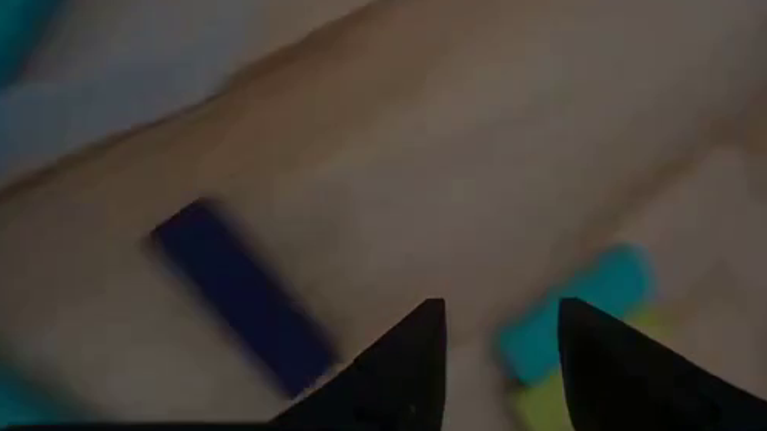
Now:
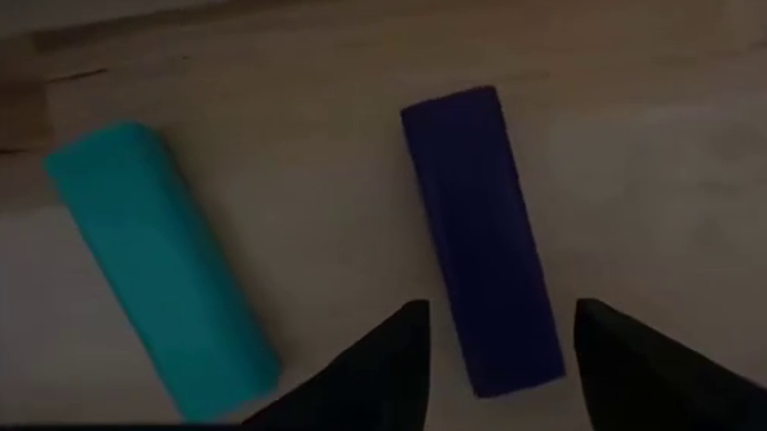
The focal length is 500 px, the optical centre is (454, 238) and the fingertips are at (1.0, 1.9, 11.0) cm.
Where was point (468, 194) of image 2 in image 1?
[220, 273]
